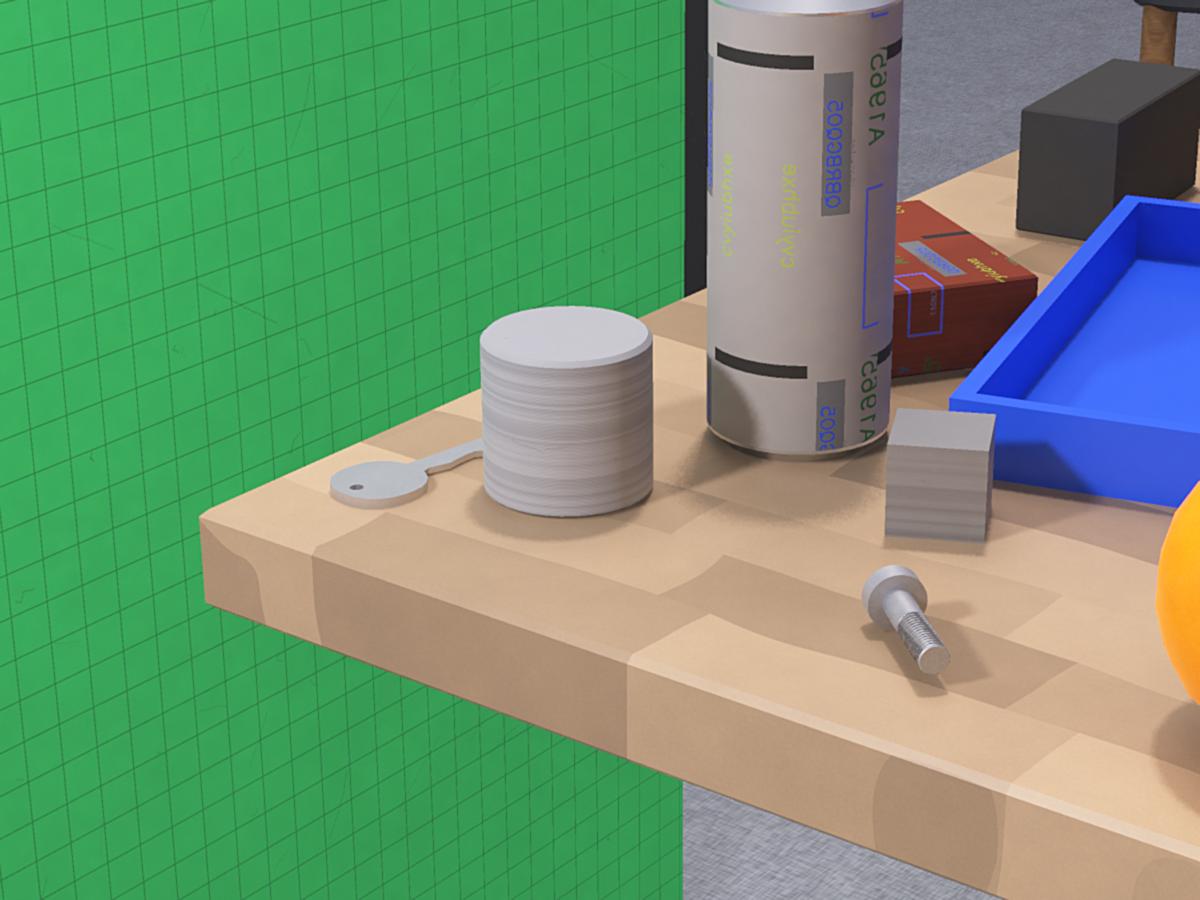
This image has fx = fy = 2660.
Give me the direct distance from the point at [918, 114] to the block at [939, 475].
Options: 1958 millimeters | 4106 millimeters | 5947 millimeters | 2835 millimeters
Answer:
2835 millimeters
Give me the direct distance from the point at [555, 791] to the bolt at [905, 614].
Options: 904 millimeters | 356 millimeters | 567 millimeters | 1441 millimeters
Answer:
904 millimeters
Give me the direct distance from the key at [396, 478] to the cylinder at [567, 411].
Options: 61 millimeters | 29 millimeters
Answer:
61 millimeters
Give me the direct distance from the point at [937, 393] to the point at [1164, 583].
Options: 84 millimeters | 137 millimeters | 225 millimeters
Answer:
225 millimeters
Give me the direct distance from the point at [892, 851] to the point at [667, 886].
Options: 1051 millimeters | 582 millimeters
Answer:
1051 millimeters
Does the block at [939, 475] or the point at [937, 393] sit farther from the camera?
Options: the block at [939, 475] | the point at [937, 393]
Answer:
the point at [937, 393]
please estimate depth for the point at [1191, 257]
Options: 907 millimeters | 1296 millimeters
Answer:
907 millimeters
